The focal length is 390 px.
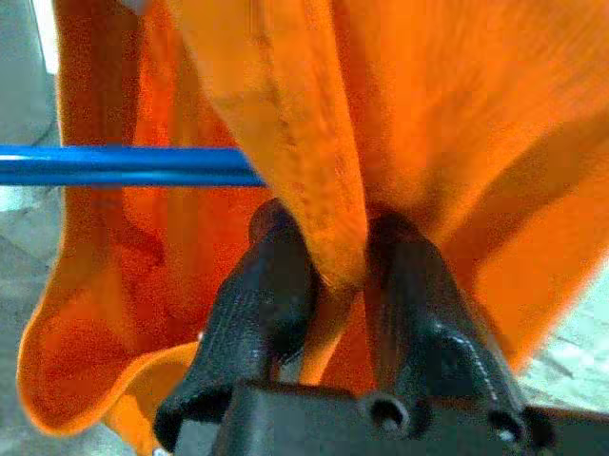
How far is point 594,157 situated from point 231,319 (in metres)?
0.080

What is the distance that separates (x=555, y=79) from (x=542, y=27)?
0.033 ft

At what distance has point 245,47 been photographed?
58 millimetres

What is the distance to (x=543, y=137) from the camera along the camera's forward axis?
0.078 meters

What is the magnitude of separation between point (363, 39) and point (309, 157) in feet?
0.077

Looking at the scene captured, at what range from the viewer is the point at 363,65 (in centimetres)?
6.8

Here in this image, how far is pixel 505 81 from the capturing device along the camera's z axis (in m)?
0.071

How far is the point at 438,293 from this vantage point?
63 millimetres

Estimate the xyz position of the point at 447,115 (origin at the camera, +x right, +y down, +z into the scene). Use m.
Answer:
(0.028, -0.021, 0.074)

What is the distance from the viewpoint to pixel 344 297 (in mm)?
72

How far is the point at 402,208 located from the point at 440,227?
0.013 metres

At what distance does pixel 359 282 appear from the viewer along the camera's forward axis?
0.237ft

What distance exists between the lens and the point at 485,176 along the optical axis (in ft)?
0.275

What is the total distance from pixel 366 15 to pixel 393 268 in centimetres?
4.3

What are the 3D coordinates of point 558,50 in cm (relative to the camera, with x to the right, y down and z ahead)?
(4.5, -3.1, 6.8)

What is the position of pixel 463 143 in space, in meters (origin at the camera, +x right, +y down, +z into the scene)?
(0.033, -0.016, 0.078)

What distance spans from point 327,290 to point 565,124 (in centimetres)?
5.8

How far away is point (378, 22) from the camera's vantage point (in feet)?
0.214
